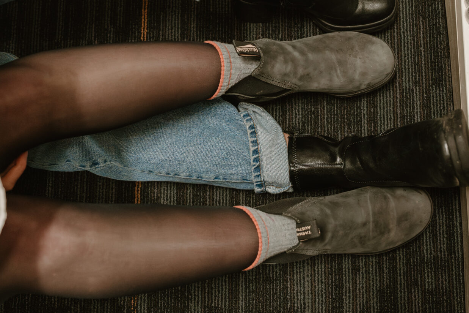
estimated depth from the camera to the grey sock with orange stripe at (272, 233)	77.9 cm
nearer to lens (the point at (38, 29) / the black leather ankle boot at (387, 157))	the black leather ankle boot at (387, 157)
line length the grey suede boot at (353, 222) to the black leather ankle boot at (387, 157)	11.4 cm
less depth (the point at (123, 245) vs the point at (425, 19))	the point at (123, 245)
